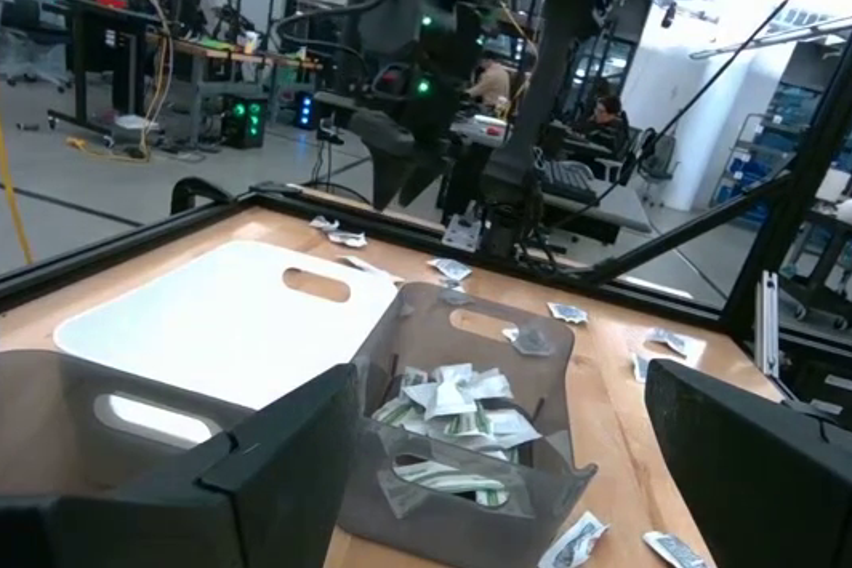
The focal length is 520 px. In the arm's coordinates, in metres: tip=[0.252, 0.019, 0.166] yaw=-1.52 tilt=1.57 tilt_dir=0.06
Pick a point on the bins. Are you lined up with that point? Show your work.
Bins: at (503, 388)
Where the gripper would land if lowered straight down: below the picture
Gap right in the picture ≈ 0.060 m
Gap up in the picture ≈ 0.241 m
Picture right, in the arm's axes = (cos(yaw), sin(yaw)) = (cos(-1.52), sin(-1.52)) = (0.051, -0.999)
Picture up, in the arm's axes = (-sin(yaw), cos(yaw)) = (0.999, 0.051)
Move = gap right * picture right + gap up * picture up = 0.060 * (0.051, -0.999) + 0.241 * (0.999, 0.051) = (0.244, -0.048) m
New position = tip + move = (0.252, 0.019) + (0.244, -0.048) = (0.496, -0.029) m
Length of the move = sqrt(0.244^2 + (-0.048)^2) = 0.249 m
Lined up (within 0.02 m)? 0.249 >= 0.02, so no
